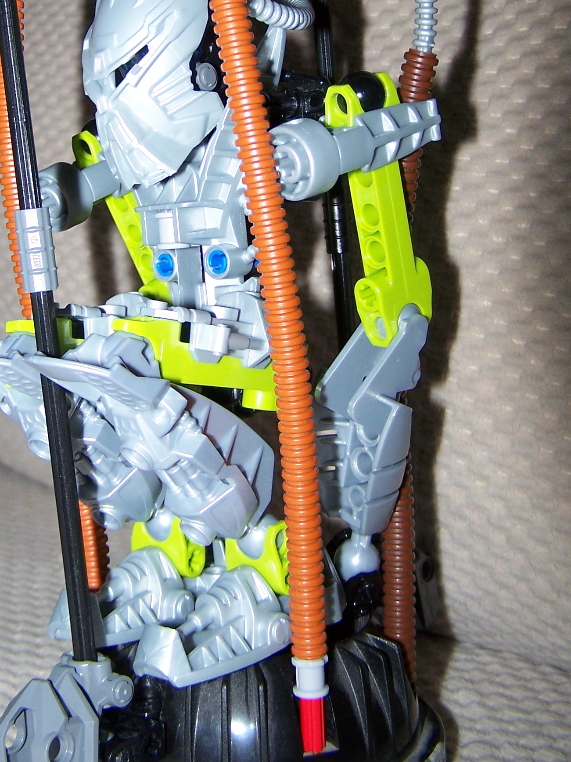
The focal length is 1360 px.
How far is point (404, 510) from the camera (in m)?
0.292
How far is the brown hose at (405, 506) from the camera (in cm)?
29.8
